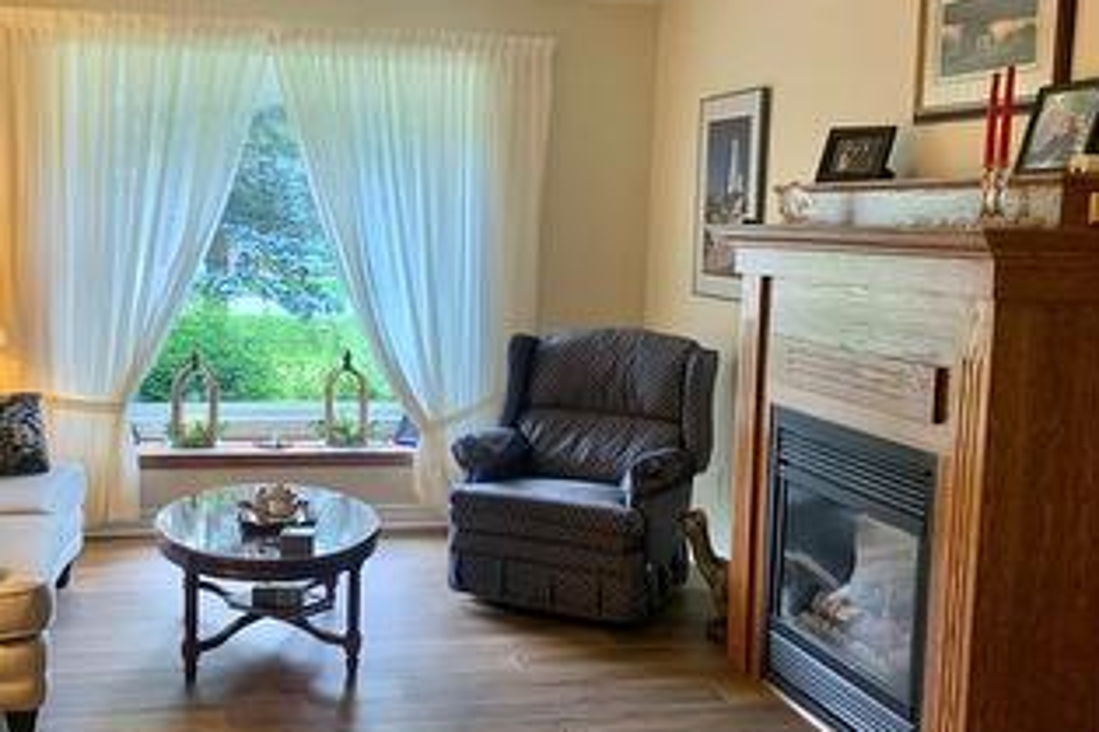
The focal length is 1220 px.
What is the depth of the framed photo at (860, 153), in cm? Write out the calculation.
Edges: (821, 153), (893, 153)
Real size ≈ 23.4 cm
Size in pixels = 893 − 821 = 72 px
Depth = focal length × real size ÷ size in pixels = 1220 × 23.4 ÷ 72 = 396.5 cm
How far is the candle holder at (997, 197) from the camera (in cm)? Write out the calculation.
Edges: (998, 167), (995, 220)
Real size ≈ 12.5 cm
Size in pixels = √((998 − 995)² + (220 − 167)²) = 53 px
Depth = focal length × real size ÷ size in pixels = 1220 × 12.5 ÷ 53 = 287.7 cm
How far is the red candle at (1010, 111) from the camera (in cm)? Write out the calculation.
Edges: (1012, 65), (1004, 170)
Real size ≈ 26.9 cm
Size in pixels = √((1012 − 1004)² + (170 − 65)²) = 105 px
Depth = focal length × real size ÷ size in pixels = 1220 × 26.9 ÷ 105 = 312.6 cm
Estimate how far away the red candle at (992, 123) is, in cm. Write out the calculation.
Edges: (997, 71), (989, 174)
Real size ≈ 24.8 cm
Size in pixels = √((997 − 989)² + (174 − 71)²) = 103 px
Depth = focal length × real size ÷ size in pixels = 1220 × 24.8 ÷ 103 = 293.7 cm
